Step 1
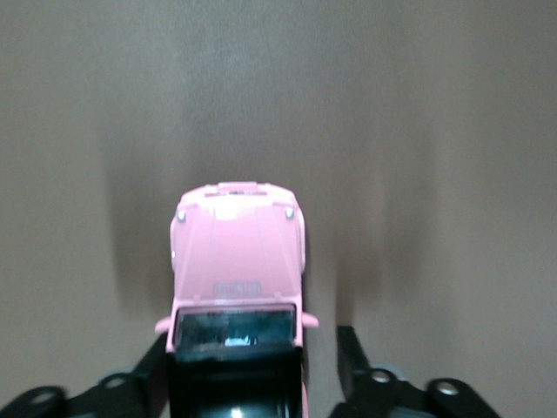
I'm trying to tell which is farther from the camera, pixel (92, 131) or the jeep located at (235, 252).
pixel (92, 131)
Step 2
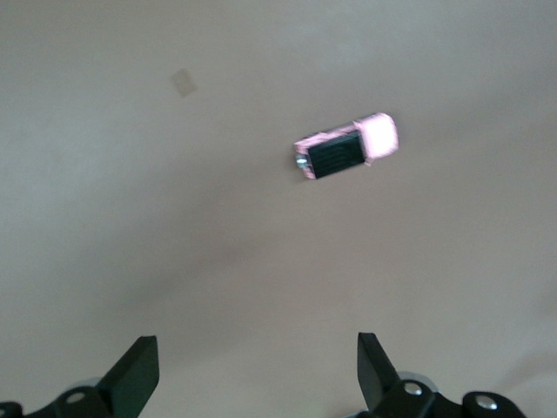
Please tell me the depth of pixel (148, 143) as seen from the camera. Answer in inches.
17.7 inches
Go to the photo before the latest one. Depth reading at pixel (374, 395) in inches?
3.9 inches
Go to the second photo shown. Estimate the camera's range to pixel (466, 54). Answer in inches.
16.6 inches
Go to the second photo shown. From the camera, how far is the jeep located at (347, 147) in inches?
17.7 inches
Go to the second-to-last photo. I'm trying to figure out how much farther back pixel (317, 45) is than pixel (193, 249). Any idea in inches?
0.9 inches
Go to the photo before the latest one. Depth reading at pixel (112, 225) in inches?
5.8 inches
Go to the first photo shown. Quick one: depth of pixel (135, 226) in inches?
5.8 inches
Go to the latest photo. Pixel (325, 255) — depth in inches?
20.3 inches
